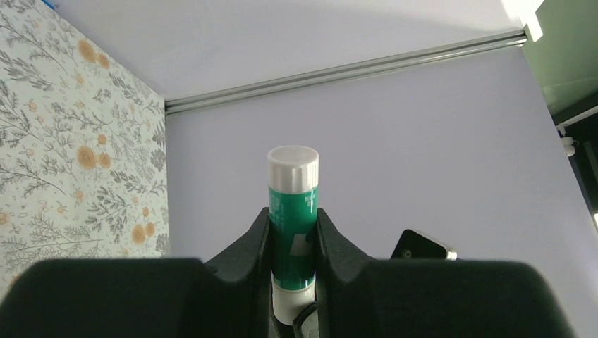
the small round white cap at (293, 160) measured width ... 0.018 meters
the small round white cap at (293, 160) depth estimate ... 0.110 meters
